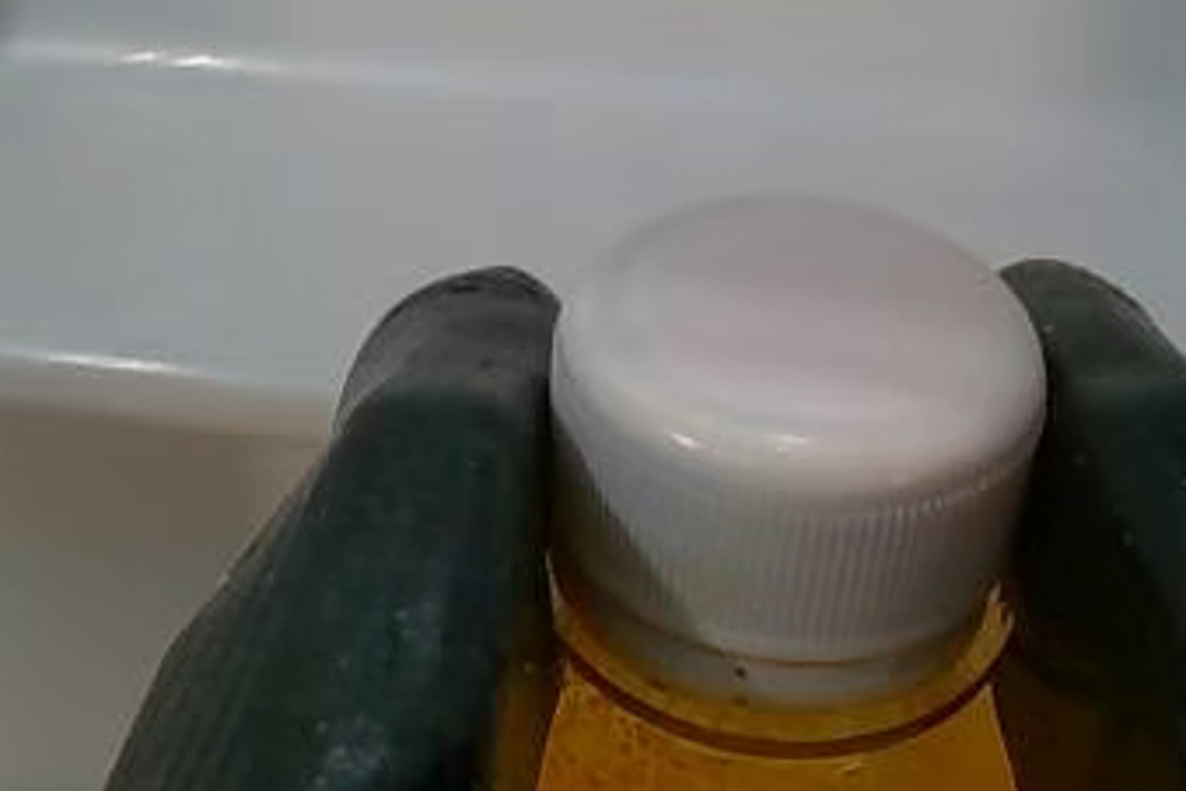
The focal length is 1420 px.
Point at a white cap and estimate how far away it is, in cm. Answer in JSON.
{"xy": [799, 386], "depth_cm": 7.4}
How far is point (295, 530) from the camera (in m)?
0.066
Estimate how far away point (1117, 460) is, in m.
0.071
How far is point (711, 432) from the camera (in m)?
0.071
